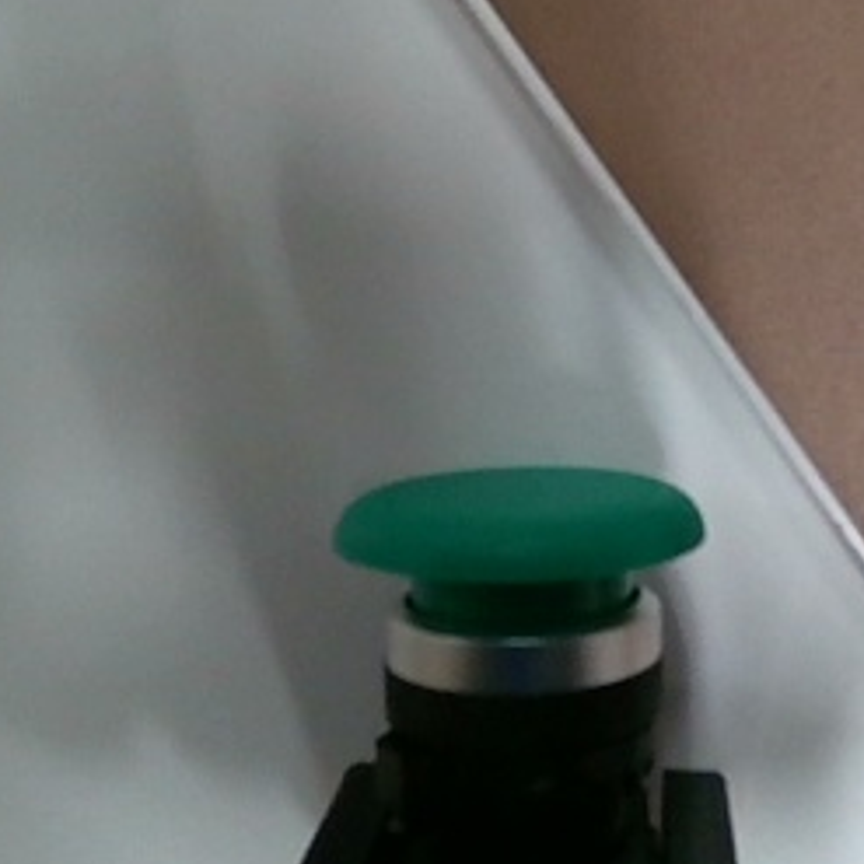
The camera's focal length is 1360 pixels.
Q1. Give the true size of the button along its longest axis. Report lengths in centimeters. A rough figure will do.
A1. 4

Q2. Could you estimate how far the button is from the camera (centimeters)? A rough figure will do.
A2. 13

